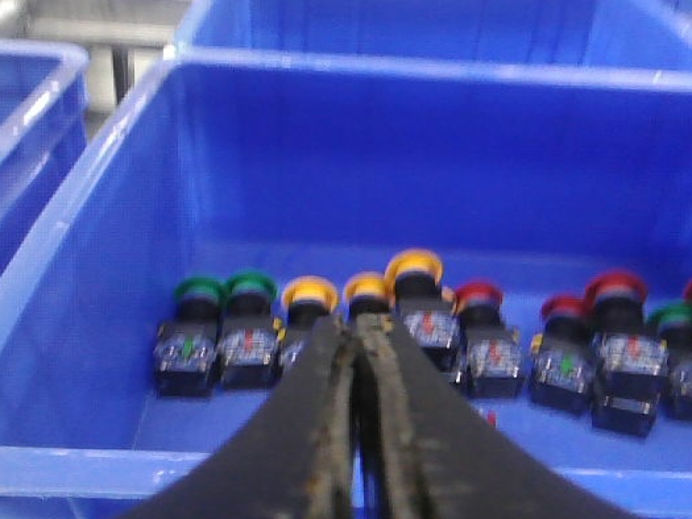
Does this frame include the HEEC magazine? No.
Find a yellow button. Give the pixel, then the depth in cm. (311, 295), 44 cm
